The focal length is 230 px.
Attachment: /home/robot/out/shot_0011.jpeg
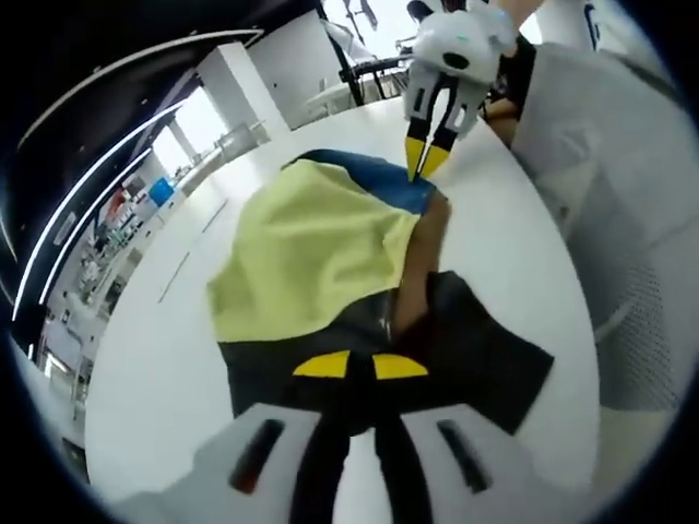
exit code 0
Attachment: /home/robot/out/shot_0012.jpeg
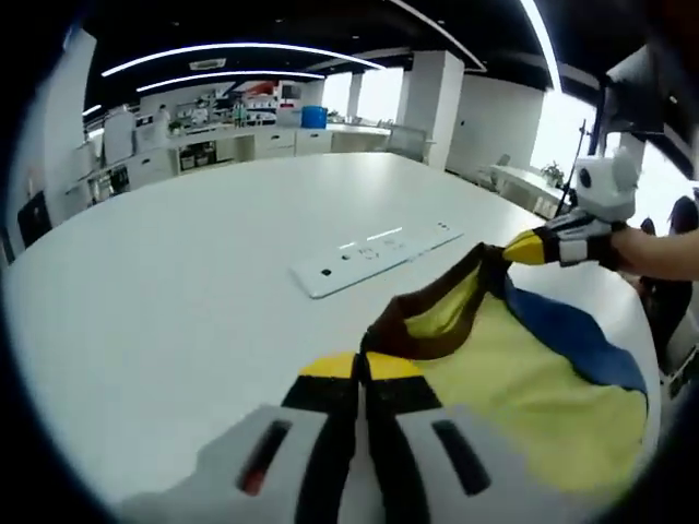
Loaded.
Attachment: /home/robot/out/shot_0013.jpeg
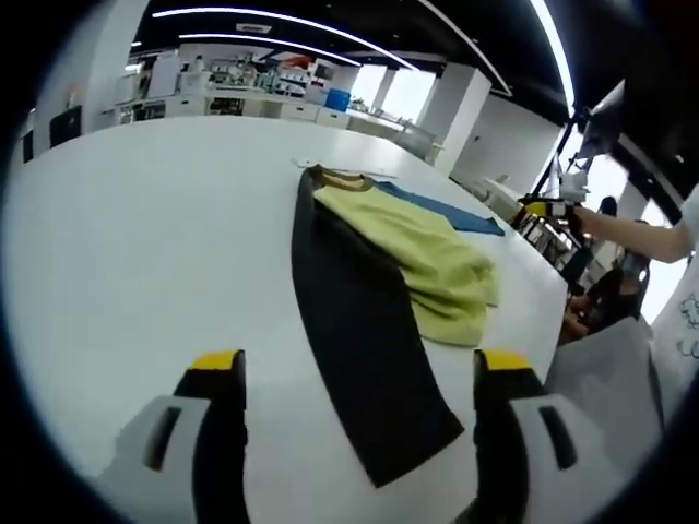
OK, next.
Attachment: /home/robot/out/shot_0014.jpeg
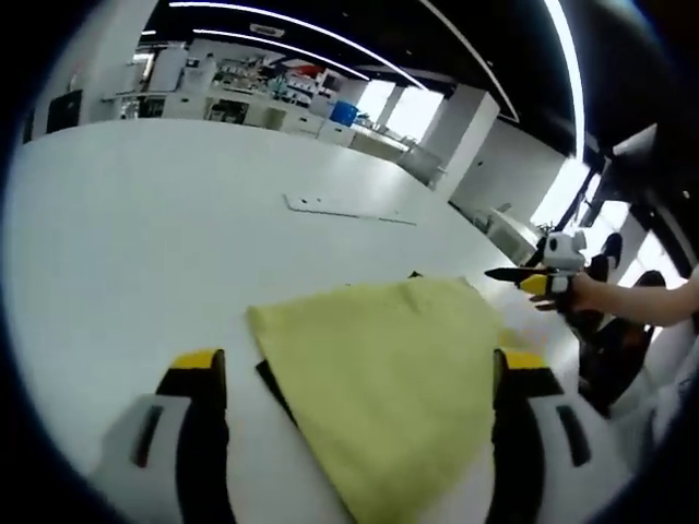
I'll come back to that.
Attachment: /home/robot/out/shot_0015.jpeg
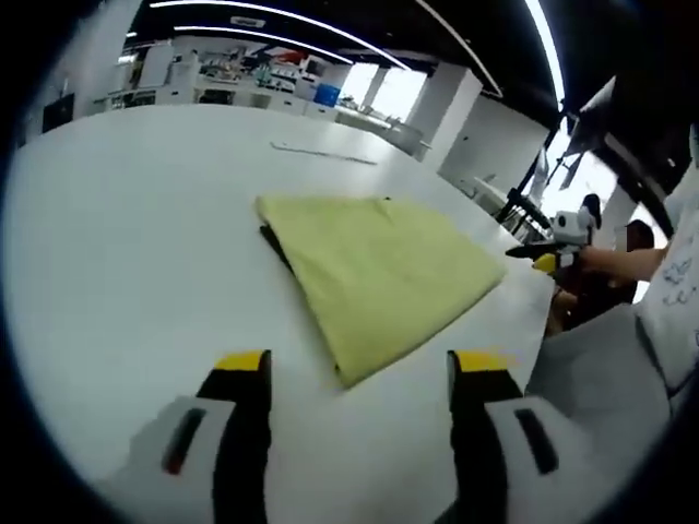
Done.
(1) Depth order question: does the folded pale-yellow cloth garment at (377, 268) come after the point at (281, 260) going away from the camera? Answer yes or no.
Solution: Yes
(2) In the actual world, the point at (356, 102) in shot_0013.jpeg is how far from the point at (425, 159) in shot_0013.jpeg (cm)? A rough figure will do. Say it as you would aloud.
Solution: Three hundred ninety-two centimetres
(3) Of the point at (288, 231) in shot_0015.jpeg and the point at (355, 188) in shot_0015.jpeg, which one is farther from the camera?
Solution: The point at (355, 188) in shot_0015.jpeg
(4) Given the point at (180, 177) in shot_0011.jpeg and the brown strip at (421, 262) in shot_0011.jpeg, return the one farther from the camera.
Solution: The point at (180, 177) in shot_0011.jpeg
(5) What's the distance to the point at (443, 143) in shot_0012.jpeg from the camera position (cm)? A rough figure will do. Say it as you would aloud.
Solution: Three hundred eighty-five centimetres
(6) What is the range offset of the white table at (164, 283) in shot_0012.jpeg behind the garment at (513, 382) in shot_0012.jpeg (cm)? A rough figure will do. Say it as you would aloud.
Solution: Four centimetres
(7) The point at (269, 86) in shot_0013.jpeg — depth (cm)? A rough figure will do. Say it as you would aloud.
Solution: Four hundred twenty-three centimetres
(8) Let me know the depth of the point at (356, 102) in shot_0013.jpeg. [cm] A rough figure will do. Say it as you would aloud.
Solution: Five hundred nineteen centimetres
